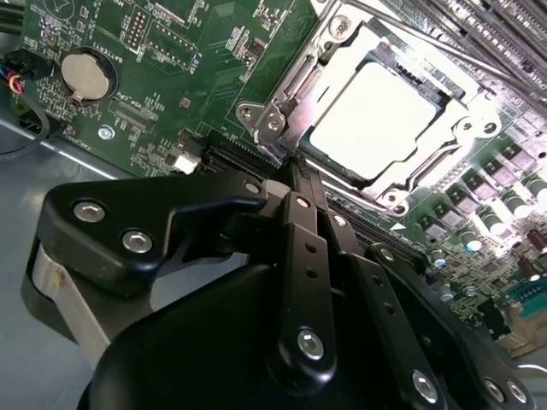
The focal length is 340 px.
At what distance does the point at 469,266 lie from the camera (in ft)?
0.661

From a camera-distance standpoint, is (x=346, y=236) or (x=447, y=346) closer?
(x=447, y=346)

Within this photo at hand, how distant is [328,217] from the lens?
126mm

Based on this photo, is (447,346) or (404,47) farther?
(404,47)

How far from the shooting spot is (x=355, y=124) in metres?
0.146

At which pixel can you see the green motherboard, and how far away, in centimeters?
[154,51], 14.1 centimeters

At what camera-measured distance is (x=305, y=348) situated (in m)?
0.064

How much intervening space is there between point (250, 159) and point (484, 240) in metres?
0.139

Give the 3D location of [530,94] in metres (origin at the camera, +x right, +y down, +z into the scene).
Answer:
(0.108, -0.045, 0.141)

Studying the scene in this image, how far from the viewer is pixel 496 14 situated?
123 millimetres

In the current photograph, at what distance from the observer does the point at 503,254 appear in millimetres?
194

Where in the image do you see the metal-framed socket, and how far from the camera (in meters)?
[281, 102], 0.145 meters

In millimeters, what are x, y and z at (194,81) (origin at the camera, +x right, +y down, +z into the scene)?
(-34, -53, 148)

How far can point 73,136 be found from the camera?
0.167m

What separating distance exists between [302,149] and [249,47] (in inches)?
1.94

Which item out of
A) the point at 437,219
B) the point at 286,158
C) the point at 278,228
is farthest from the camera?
the point at 437,219

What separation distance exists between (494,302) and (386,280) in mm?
164

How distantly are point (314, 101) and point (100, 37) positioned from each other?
0.093 m

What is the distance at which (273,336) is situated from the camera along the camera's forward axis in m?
0.066
